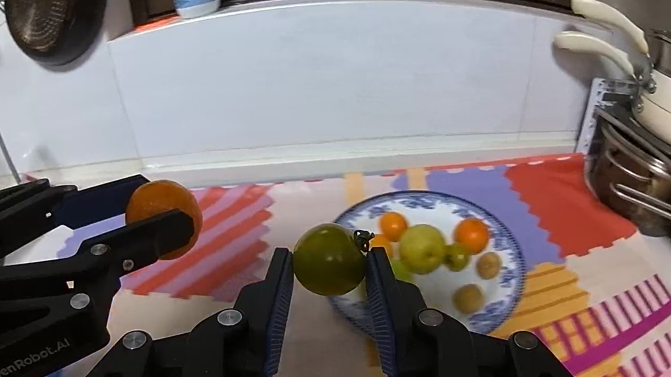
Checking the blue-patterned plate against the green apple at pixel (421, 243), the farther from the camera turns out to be the blue-patterned plate.
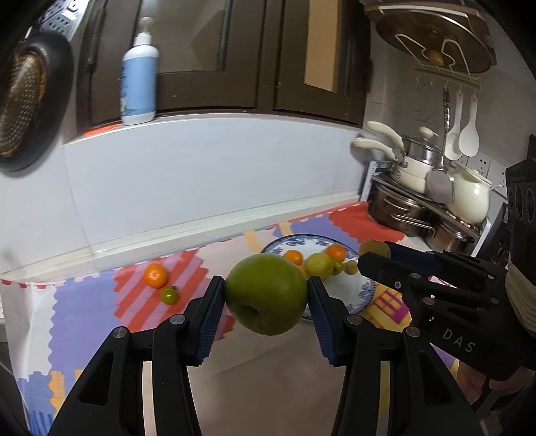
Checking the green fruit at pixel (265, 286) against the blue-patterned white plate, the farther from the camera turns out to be the blue-patterned white plate.
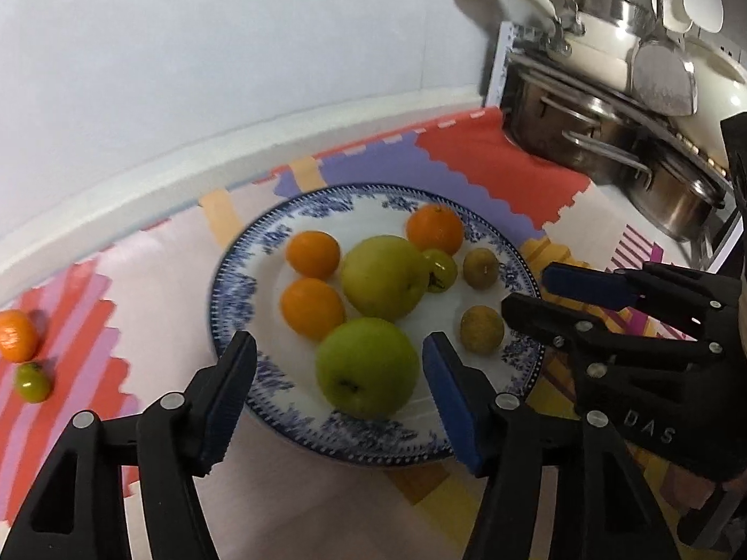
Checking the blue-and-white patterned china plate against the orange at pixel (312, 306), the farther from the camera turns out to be the blue-and-white patterned china plate.
